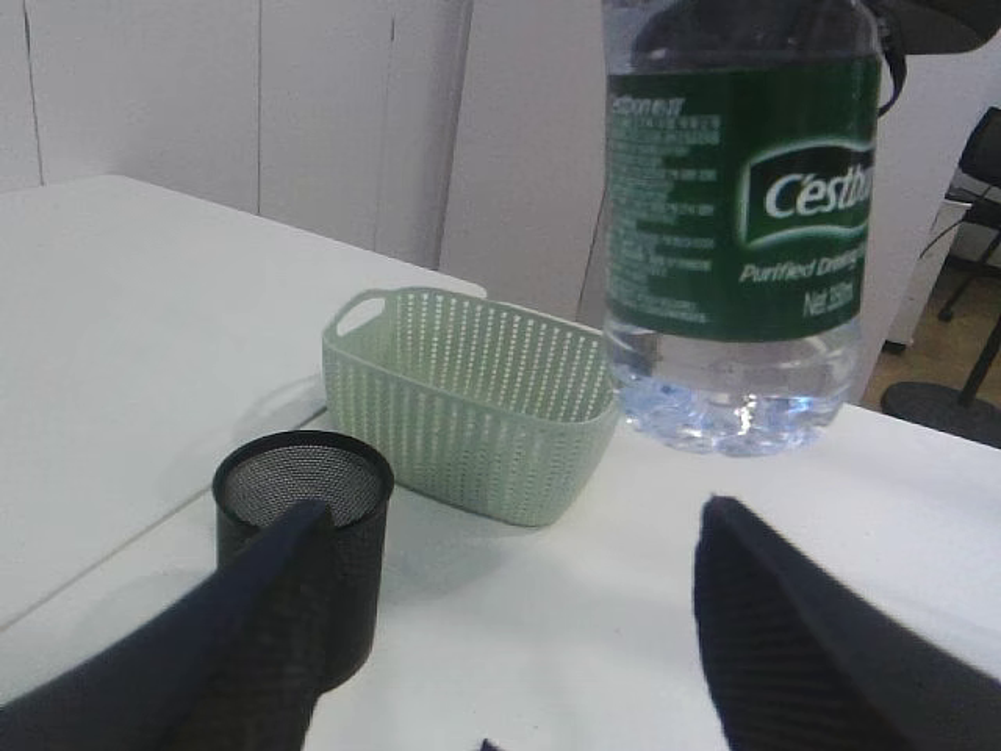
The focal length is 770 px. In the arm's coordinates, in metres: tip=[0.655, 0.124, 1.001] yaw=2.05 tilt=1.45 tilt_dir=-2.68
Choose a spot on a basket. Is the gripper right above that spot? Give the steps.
Basket: pixel (468, 399)
Spot straight below the gripper: below the picture
Error right in the picture ~ 0.000 m
Error up in the picture ~ 0.311 m
Picture right, in the arm's axes = (cos(yaw), sin(yaw)) = (cos(2.05), sin(2.05)) = (-0.461, 0.887)
Picture up, in the arm's axes = (-sin(yaw), cos(yaw)) = (-0.887, -0.461)
Move = error right * picture right + error up * picture up = 0.000 * (-0.461, 0.887) + 0.311 * (-0.887, -0.461) = (-0.276, -0.143) m
Goal = tip + move = (0.655, 0.124) + (-0.276, -0.143) = (0.379, -0.019) m
Length of the move = sqrt((-0.276)**2 + (-0.143)**2) = 0.311 m
Lined up (within 0.02 m)? 0.311 >= 0.02, so no
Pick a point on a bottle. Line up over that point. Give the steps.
Bottle: pixel (735, 233)
Spot straight below the gripper: below the picture
Error right in the picture ~ 0.038 m
Error up in the picture ~ 0.057 m
Picture right, in the arm's axes = (cos(yaw), sin(yaw)) = (cos(2.05), sin(2.05)) = (-0.461, 0.887)
Picture up, in the arm's axes = (-sin(yaw), cos(yaw)) = (-0.887, -0.461)
Move = error right * picture right + error up * picture up = 0.038 * (-0.461, 0.887) + 0.057 * (-0.887, -0.461) = (-0.068, 0.007) m
Goal = tip + move = (0.655, 0.124) + (-0.068, 0.007) = (0.587, 0.131) m
Length of the move = sqrt((-0.068)**2 + 0.007**2) = 0.068 m
Lined up to begin with (within 0.02 m)? 0.068 >= 0.02, so no
